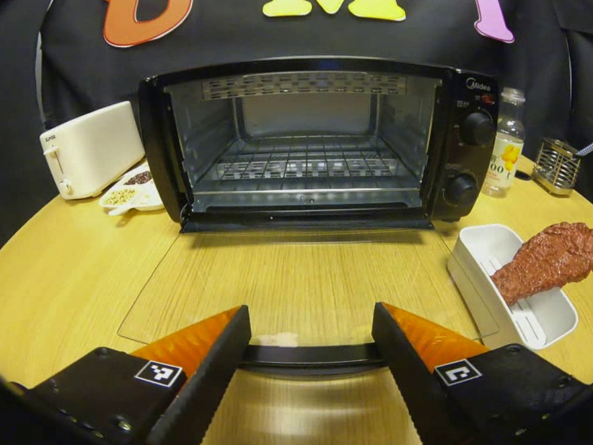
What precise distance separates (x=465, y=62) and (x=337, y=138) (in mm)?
440

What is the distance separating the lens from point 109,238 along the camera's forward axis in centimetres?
28.3

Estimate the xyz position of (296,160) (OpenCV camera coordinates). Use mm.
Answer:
(-1, -94, 344)

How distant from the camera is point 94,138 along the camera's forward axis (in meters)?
0.335

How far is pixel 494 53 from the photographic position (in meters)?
0.380

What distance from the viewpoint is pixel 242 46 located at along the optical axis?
16.96 inches

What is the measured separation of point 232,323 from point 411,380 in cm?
9.3

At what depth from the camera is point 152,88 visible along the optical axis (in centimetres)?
16.9

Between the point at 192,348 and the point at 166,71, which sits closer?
the point at 192,348

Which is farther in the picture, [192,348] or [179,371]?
[192,348]

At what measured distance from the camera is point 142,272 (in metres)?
0.235

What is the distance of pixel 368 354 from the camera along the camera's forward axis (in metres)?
0.143

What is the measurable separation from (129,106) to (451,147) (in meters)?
0.600

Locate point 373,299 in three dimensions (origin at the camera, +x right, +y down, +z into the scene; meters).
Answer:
(0.062, 0.073, 0.201)

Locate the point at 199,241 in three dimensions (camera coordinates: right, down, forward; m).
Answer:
(-0.108, 0.026, 0.277)

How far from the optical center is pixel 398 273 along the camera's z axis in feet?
0.727

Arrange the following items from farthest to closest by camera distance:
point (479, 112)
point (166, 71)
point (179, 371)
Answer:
point (166, 71) > point (479, 112) > point (179, 371)

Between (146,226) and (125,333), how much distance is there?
0.580 feet

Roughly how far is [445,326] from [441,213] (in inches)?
5.17

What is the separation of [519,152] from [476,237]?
0.192 metres

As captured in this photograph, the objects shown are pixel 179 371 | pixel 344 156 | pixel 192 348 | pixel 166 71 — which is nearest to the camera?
pixel 179 371

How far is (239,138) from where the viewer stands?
1.340 ft

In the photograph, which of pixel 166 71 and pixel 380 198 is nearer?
pixel 380 198
